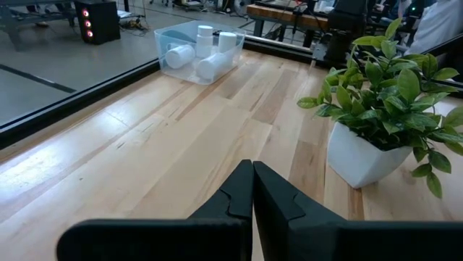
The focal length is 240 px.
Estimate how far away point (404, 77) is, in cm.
20.4
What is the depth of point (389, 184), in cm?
31.1
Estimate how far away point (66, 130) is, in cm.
32.3
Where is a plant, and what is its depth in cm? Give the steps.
Location: (380, 109)
Edges: (372, 144), (431, 55)
Size in the image = √((431 - 372)² + (144 - 55)²) = 107 px
Physical size ≈ 11.1 cm
Depth = focal length · physical size / size in the image = 240 · 11.1 / 107 = 24.9 cm
